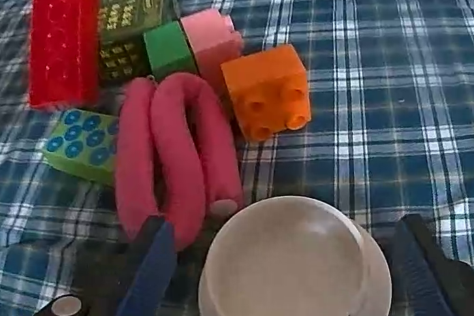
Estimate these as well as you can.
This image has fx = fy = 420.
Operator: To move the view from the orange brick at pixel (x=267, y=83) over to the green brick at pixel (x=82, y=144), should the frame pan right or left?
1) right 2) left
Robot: 2
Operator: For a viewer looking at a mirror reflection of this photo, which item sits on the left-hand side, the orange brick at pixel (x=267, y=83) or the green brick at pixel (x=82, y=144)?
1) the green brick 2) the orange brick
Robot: 2
